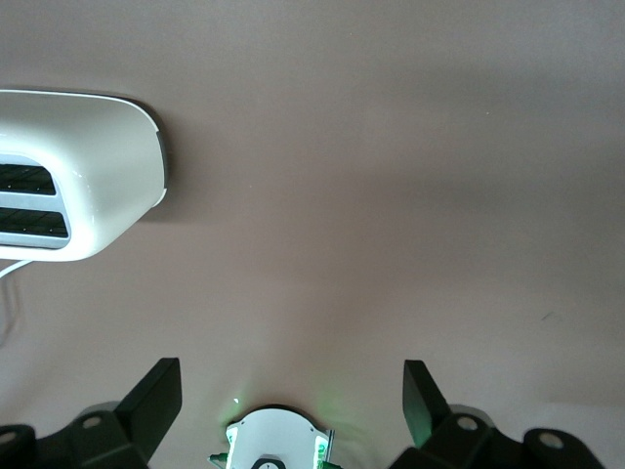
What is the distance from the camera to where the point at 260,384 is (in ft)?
2.107

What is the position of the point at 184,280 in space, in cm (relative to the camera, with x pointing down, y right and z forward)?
(6.1, -19.1, 54.8)

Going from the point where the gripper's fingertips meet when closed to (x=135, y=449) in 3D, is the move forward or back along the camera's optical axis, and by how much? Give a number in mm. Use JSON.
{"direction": "back", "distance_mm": 78}

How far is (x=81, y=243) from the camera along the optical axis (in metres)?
0.341

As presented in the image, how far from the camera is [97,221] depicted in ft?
1.099

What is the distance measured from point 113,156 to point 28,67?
19.1 cm

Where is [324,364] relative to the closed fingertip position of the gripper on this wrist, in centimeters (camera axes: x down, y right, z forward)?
(14.2, 2.5, 44.9)

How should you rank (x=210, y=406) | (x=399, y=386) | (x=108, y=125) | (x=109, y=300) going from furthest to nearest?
(x=210, y=406) → (x=399, y=386) → (x=109, y=300) → (x=108, y=125)

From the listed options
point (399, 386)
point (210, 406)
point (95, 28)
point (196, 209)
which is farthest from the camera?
point (210, 406)

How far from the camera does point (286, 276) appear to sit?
53.4 cm

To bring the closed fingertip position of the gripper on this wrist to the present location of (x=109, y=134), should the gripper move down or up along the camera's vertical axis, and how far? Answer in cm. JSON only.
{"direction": "up", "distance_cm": 16.0}

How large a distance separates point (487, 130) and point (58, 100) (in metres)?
0.464

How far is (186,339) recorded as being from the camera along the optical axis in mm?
603

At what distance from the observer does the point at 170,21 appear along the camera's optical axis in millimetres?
391

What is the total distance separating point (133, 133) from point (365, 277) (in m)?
0.335

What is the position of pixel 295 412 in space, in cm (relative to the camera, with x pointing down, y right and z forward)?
(30.8, -3.6, 66.8)

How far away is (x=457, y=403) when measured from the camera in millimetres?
641

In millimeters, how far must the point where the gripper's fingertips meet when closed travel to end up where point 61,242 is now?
293

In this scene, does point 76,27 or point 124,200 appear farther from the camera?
point 76,27

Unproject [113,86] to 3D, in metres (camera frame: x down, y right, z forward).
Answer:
(-0.172, -0.228, 0.425)

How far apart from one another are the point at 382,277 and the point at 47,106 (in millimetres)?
427

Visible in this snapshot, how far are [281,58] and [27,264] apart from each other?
0.473m

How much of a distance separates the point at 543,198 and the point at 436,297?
18.8cm

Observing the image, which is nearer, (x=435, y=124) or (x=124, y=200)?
(x=124, y=200)

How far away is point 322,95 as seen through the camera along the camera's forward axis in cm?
41.8

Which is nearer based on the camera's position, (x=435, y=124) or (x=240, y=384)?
(x=435, y=124)

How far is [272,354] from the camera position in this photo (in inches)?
23.90
